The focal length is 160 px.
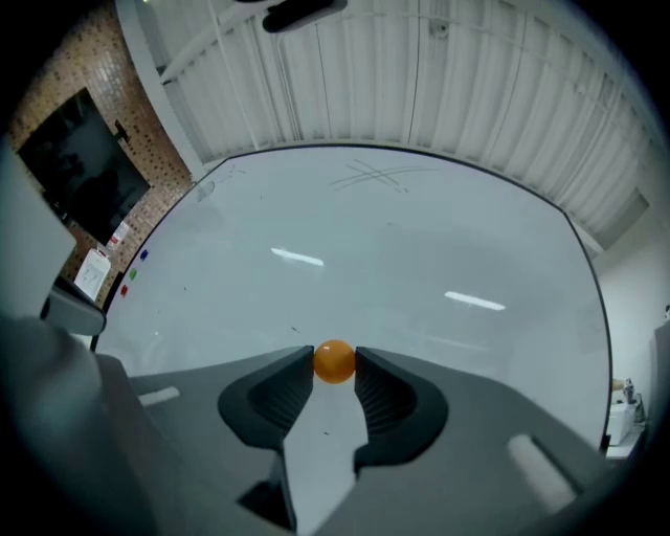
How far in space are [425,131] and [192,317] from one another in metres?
1.983

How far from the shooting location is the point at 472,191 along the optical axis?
0.763 feet

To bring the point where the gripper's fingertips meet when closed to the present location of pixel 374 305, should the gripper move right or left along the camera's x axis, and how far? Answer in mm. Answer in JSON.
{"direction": "right", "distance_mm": 43}

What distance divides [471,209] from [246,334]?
0.359m

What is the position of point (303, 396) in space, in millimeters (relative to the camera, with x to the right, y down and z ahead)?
(-20, 79, 79)

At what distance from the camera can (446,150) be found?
1189 mm

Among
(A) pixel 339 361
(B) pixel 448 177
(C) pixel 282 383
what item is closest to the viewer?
(C) pixel 282 383

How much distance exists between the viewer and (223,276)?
186 millimetres

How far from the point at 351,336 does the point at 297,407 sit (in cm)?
7.4

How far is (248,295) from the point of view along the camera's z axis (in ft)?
0.547

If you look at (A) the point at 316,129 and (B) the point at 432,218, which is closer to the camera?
(B) the point at 432,218

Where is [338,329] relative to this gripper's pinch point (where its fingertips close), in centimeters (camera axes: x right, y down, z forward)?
(0.9, 0.4, 3.2)

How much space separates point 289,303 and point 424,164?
0.386 metres

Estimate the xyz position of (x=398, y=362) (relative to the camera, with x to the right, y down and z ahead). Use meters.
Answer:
(0.031, 0.049, 0.070)

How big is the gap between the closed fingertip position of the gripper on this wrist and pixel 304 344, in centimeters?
4.0

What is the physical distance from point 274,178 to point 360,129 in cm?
158.0

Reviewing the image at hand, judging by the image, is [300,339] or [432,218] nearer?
[300,339]

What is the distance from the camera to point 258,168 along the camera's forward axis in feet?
1.219

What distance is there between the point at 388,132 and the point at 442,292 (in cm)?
178.8

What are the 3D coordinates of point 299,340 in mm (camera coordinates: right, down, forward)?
(-33, 69, 136)

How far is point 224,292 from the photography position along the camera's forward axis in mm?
172

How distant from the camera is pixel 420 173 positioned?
271 mm

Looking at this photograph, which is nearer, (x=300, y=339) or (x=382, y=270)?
(x=300, y=339)

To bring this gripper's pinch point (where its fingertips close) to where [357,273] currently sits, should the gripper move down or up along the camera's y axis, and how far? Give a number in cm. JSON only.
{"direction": "up", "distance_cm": 4.5}

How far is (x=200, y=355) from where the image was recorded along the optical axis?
132 mm

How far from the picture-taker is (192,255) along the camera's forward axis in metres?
0.219

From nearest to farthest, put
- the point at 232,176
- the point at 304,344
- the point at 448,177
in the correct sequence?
the point at 304,344 < the point at 448,177 < the point at 232,176
